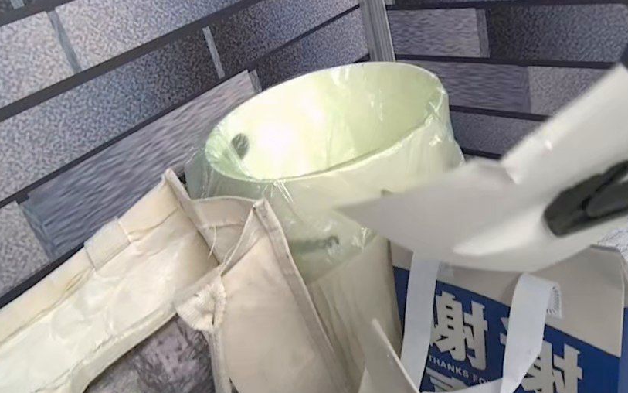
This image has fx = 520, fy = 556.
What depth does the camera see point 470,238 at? 18.6 cm
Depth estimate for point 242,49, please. 78.2 cm
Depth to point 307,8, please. 85.6 cm
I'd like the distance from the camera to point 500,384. 38.5 cm
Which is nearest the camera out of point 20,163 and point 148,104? Point 20,163
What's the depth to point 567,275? 35.5 cm
